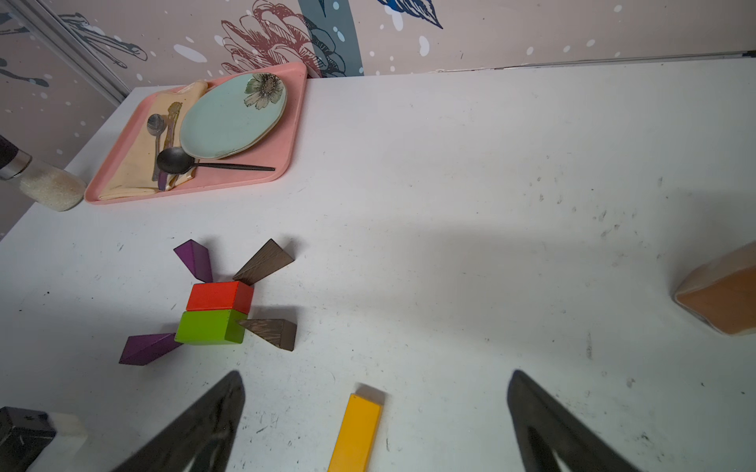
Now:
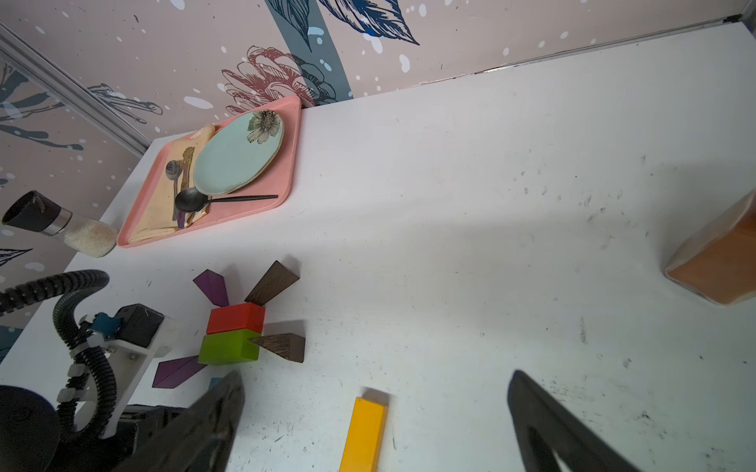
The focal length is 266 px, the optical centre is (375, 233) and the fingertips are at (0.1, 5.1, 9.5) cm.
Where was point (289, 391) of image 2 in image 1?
[276, 380]
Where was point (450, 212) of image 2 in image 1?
[461, 211]
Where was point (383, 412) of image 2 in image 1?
[378, 411]
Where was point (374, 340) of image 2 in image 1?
[372, 335]
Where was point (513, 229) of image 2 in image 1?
[525, 235]
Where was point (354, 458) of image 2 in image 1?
[345, 456]
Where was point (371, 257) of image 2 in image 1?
[375, 247]
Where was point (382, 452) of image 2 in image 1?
[374, 452]
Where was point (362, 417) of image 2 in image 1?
[356, 415]
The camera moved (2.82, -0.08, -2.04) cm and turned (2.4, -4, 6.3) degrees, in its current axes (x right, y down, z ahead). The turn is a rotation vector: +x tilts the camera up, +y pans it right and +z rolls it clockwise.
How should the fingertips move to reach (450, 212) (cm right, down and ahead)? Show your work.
Same point in image 1: (461, 211)
Lens distortion: small
Corrected for the turn = (461, 211) rotated by (-2.4, 4, -6.3) degrees = (479, 211)
Shift in x = 479 − 450 = 29 px
Pixels from centre = 479 − 375 = 104 px
Depth = (focal length × move right − pixels from centre × move ahead) ÷ shift = (266 × 2.82 − 104 × (-2.04)) ÷ 29 = (750.12 − (-212.16)) ÷ 29 = 962.28 ÷ 29 = 33.2 cm
Right of the camera ≈ 9.4 cm
Down from the camera ≈ -2.4 cm
From the fingertips = (right, down, depth) − fingertips = (9.4, -2.4, 33.2) − (0.1, 5.1, 9.5) = (9.3, -7.5, 23.7) cm
Would closing now pinch that exact spot? no
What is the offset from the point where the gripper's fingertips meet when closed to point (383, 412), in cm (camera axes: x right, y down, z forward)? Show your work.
Same point in image 1: (378, 411)
Lens distortion: small
Corrected for the turn = (378, 411) rotated by (-2.4, 4, -6.3) degrees = (418, 426)
Shift in x = 418 − 383 = 35 px
Pixels from centre = 418 − 375 = 43 px
Depth = (focal length × move right − pixels from centre × move ahead) ÷ shift = (266 × 2.82 − 43 × (-2.04)) ÷ 35 = (750.12 − (-87.72)) ÷ 35 = 837.84 ÷ 35 = 23.9 cm
Right of the camera ≈ 0.7 cm
Down from the camera ≈ 15.1 cm
From the fingertips = (right, down, depth) − fingertips = (0.7, 15.1, 23.9) − (0.1, 5.1, 9.5) = (0.6, 10.0, 14.4) cm
Would closing now pinch that exact spot? no
